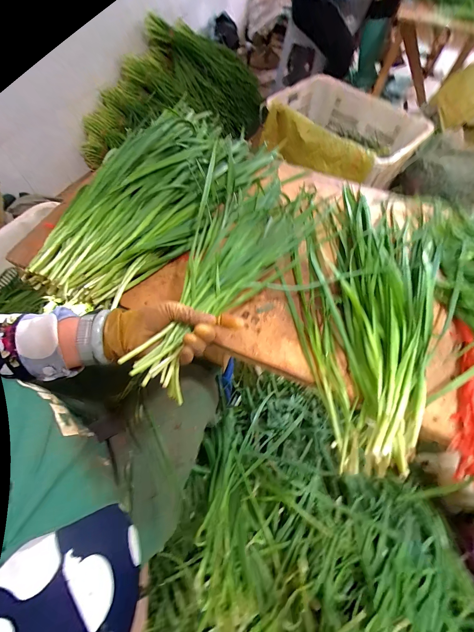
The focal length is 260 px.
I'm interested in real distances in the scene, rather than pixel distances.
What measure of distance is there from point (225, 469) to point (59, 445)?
0.322 meters

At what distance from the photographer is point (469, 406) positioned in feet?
1.105

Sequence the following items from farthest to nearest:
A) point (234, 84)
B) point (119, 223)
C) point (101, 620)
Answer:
point (234, 84), point (119, 223), point (101, 620)

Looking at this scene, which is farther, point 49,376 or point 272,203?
point 272,203

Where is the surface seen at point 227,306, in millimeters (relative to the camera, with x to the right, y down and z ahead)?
(-12, -12, 355)

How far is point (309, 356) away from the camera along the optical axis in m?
0.366

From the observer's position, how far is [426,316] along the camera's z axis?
1.196 feet

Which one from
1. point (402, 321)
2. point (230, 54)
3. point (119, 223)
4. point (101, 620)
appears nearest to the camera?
point (101, 620)

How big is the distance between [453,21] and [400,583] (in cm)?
212.8

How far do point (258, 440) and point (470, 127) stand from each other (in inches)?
64.73

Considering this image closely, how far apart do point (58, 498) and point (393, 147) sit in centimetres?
173.5

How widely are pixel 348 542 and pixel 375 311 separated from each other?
16.08 inches

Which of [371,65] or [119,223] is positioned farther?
[371,65]

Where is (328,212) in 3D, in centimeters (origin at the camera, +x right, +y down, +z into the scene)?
(17.6, -20.0, 49.8)

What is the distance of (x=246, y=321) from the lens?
39.5 cm

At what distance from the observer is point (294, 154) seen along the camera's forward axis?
3.650 ft

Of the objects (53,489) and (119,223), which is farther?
(119,223)

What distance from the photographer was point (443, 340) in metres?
0.383

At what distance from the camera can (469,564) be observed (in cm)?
62.6

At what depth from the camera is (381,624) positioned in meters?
0.388

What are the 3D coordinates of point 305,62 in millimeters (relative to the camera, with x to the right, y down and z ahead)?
(452, -1662, 1698)

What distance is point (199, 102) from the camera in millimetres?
1210

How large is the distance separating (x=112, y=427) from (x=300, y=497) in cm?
35.4
